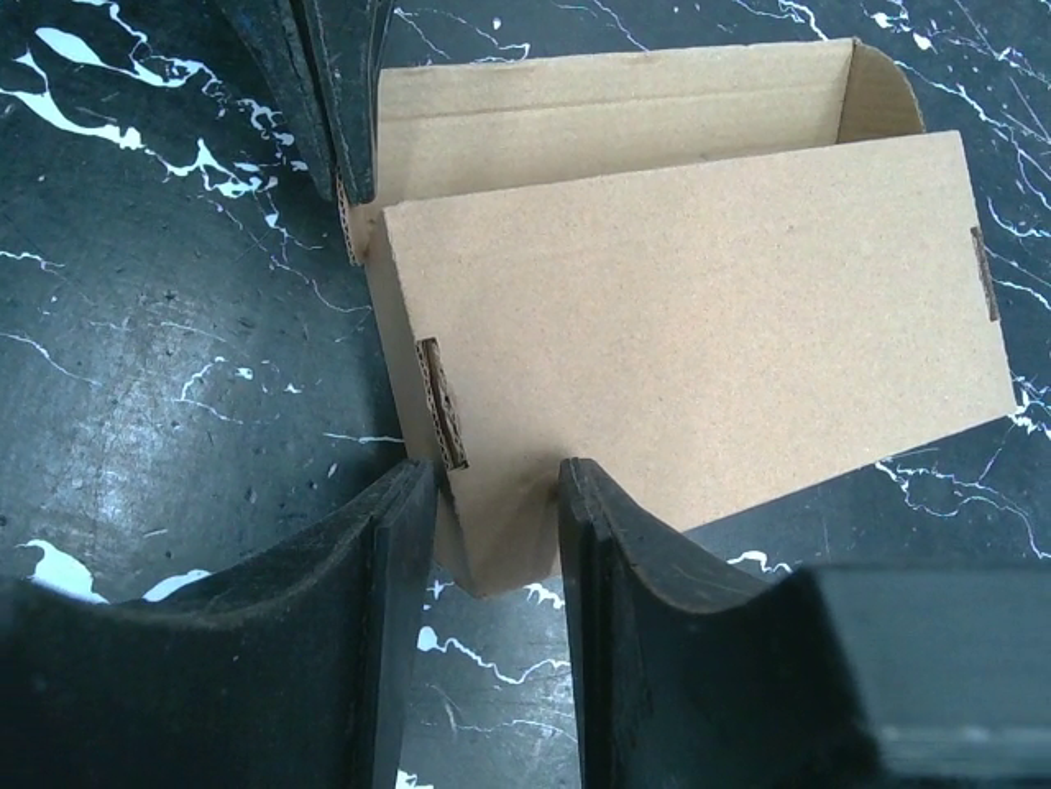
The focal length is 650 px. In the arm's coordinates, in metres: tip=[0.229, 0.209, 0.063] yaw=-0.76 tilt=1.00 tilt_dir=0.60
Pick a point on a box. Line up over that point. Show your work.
Box: at (731, 329)
Spot straight below the gripper: (491, 473)
Offset right in the picture ≈ 0.063 m
Offset up in the picture ≈ 0.037 m
Picture right, in the arm's axes = (cos(yaw), sin(yaw)) = (cos(-0.76), sin(-0.76)) = (0.725, -0.689)
Picture up, in the arm's axes = (-sin(yaw), cos(yaw)) = (0.689, 0.725)
Move = offset right · picture right + offset up · picture up = 0.063 · (0.725, -0.689) + 0.037 · (0.689, 0.725) = (0.071, -0.017) m
New position = tip + move = (0.229, 0.209) + (0.071, -0.017) = (0.300, 0.192) m
Distance to move = √(0.071² + (-0.017)²) = 0.073 m
Lined up already (within 0.02 m)? 0.073 ≥ 0.02, so no
